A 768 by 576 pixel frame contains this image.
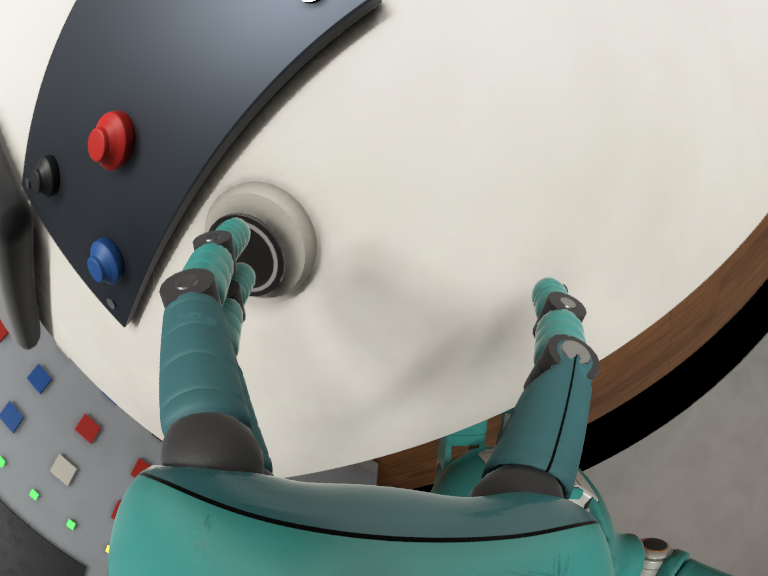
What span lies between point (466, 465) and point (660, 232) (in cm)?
54.6

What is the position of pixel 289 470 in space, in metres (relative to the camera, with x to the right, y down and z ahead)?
(-0.182, 0.351, 0.471)

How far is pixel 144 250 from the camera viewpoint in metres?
0.213

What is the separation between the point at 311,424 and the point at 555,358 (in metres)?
0.363

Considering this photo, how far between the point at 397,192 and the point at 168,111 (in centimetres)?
18.8

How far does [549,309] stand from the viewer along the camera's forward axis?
103 millimetres

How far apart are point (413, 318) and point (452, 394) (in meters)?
0.118

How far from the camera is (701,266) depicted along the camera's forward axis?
19.7cm

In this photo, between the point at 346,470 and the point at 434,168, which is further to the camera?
the point at 346,470

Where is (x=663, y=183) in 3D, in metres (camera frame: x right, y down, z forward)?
(0.247, -0.092, 0.164)

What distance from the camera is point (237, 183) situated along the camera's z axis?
0.198 m

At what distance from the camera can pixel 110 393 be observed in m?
0.436

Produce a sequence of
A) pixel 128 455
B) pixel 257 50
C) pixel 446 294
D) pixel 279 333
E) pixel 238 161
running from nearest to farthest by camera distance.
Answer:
pixel 257 50
pixel 238 161
pixel 446 294
pixel 279 333
pixel 128 455

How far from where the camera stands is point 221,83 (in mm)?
142

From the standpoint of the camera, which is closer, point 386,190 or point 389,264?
point 386,190

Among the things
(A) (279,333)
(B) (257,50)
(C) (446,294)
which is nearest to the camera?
(B) (257,50)

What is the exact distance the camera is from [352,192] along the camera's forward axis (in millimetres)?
200

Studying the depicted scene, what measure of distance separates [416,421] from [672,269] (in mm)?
352

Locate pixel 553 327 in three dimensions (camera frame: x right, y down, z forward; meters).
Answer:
(0.059, 0.014, 0.091)

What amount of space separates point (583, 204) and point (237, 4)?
29.0 cm

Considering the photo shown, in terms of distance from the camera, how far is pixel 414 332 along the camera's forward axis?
0.263m

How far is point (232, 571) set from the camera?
0.055ft

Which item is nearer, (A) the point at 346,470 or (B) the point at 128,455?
(B) the point at 128,455
